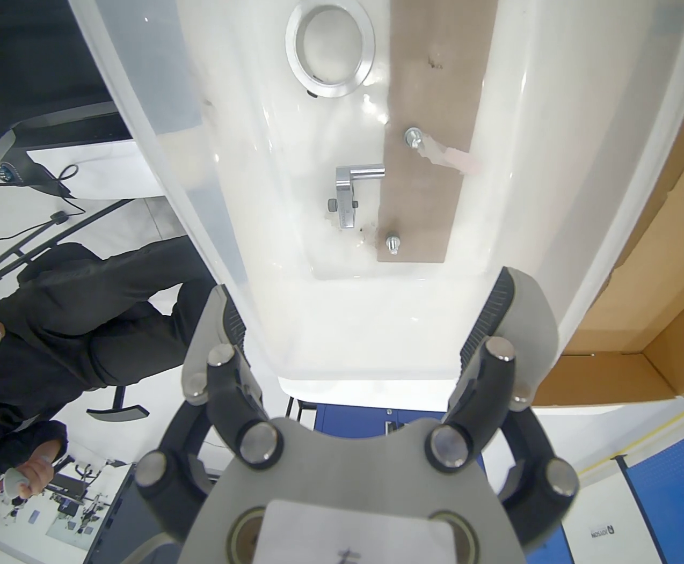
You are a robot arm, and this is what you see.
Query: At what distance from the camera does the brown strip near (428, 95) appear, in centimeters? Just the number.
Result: 14.4
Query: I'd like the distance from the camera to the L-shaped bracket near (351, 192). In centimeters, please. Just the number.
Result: 17.3
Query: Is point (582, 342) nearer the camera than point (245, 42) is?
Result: no
